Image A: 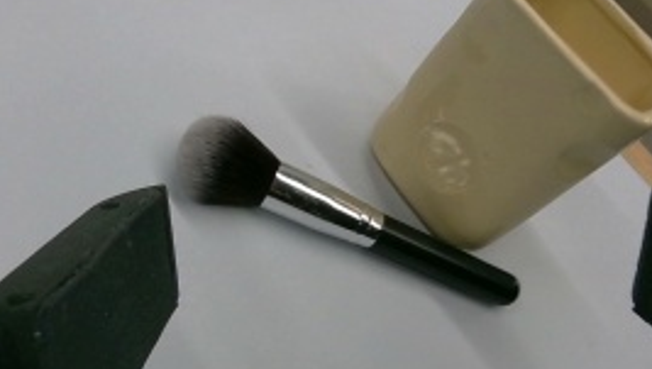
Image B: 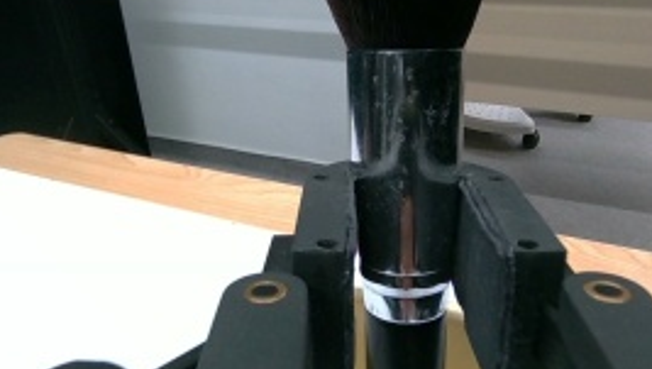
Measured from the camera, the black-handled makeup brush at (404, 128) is 0.079 m away.
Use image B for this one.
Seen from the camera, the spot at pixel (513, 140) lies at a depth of 1.866 m.
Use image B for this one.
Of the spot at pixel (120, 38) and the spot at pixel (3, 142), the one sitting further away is the spot at pixel (120, 38).
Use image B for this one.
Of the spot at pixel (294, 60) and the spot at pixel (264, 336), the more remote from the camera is the spot at pixel (294, 60).
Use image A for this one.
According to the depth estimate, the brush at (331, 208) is 0.216 m from the camera.
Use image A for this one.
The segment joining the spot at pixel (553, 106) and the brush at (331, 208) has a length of 0.093 m.
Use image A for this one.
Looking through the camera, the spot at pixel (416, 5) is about 0.374 m away.
